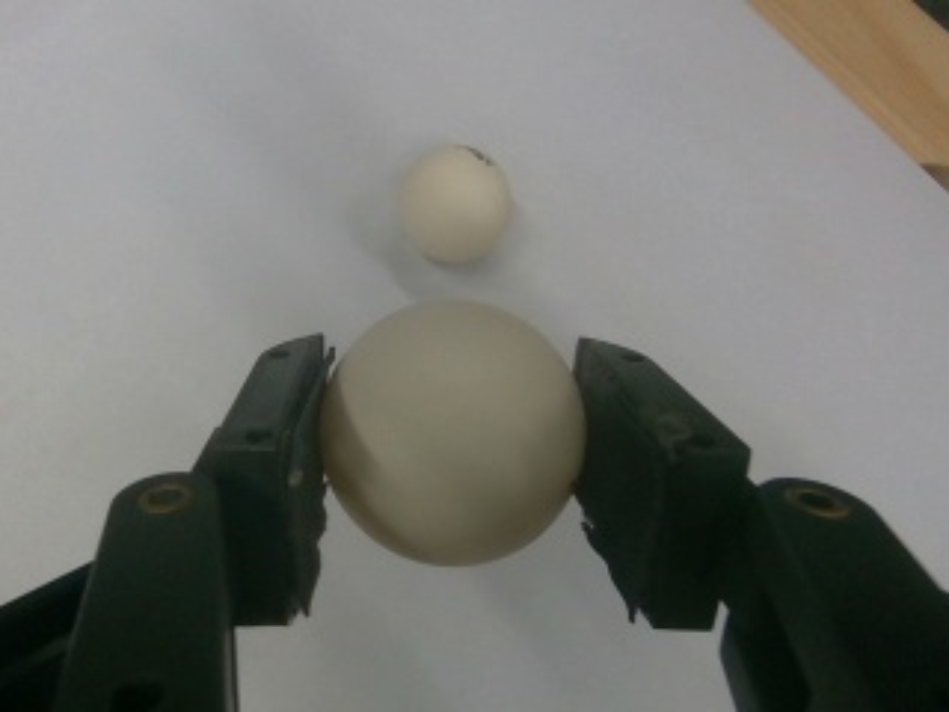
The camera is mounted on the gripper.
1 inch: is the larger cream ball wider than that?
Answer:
Yep.
